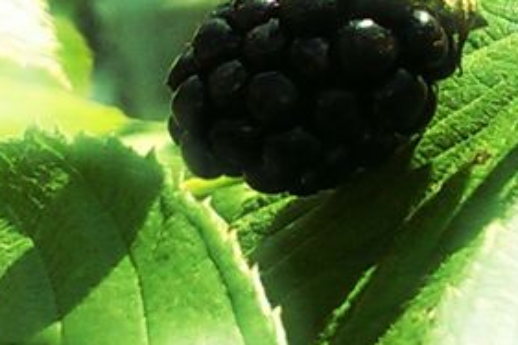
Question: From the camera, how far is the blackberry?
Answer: Approximately 21.4cm.

